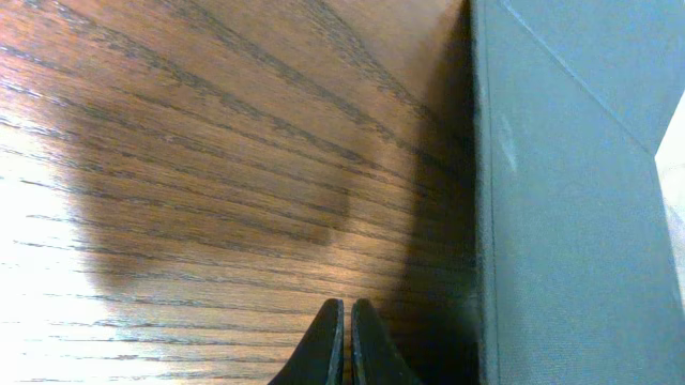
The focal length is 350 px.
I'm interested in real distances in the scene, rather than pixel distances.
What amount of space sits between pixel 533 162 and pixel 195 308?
0.448ft

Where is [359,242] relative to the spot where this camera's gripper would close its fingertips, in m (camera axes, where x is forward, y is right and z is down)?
(0.027, 0.006, -0.016)

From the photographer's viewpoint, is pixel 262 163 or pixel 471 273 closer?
pixel 262 163

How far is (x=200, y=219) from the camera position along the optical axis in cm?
9.3

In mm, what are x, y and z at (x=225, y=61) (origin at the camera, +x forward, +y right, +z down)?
(86, -30, -33)

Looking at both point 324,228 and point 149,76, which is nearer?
point 149,76

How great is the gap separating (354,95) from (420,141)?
0.105 ft

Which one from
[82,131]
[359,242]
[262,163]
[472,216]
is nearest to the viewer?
[82,131]

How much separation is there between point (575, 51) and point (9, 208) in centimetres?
20.7

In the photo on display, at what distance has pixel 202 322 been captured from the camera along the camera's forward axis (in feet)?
0.330

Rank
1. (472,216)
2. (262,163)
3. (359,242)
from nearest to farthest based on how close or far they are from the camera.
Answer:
1. (262,163)
2. (359,242)
3. (472,216)

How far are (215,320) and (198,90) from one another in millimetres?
65

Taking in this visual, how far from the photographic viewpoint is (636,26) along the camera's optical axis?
0.567ft

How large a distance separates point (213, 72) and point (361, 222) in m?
0.066

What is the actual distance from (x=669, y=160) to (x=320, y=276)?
27.6 cm

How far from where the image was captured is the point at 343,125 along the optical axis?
10.7 centimetres

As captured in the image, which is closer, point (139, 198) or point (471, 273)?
point (139, 198)

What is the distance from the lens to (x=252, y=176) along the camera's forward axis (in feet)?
0.318

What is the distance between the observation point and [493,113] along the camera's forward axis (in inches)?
5.13

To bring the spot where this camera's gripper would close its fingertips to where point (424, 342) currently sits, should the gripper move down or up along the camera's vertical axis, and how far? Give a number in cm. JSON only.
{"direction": "down", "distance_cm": 3.4}

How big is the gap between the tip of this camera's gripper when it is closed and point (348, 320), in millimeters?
35

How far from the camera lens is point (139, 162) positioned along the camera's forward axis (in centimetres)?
8.2

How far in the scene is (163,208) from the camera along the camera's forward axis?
0.287 feet

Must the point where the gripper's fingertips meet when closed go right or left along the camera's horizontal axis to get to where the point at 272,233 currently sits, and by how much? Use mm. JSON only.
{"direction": "left", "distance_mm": 21}

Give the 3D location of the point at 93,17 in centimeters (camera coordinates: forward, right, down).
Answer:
(7.1, -5.2, -3.6)

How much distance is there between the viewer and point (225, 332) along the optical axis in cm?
10.5

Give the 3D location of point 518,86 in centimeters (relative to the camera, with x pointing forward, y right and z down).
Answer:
(13.8, 6.9, -4.3)
